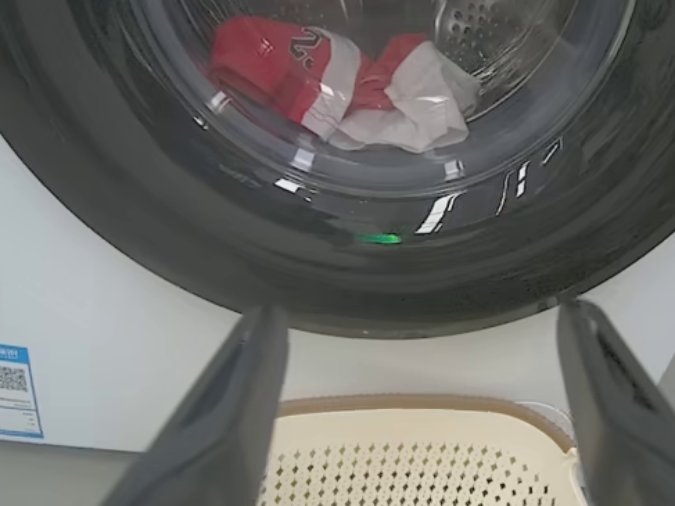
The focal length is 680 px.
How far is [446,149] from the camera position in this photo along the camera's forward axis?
46.6cm

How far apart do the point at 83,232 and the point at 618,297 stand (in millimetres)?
371

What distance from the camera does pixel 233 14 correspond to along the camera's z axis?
17.75 inches

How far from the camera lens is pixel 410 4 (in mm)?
454

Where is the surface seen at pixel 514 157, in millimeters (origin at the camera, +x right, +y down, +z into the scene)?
(115, -61, 428)

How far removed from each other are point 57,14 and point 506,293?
299 mm

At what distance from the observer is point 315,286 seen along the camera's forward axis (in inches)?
17.10

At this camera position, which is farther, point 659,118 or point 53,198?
point 53,198

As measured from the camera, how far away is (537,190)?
40.6 cm

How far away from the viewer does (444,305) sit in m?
0.433

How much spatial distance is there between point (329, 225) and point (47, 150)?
162 mm

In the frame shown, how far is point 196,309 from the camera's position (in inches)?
19.86

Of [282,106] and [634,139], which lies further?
[282,106]

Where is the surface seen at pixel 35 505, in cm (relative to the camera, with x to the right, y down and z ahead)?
(-23.8, 20.1, 58.9)

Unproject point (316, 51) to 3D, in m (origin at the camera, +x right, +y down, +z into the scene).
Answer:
(-0.015, -0.140, 0.472)

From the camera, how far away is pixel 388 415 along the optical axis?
1.744 feet

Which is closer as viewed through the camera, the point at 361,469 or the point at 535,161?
the point at 535,161

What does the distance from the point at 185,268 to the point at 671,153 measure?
298 mm

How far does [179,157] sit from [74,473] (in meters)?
0.340

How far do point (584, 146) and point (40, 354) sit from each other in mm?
418

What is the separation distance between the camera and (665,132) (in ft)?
1.173
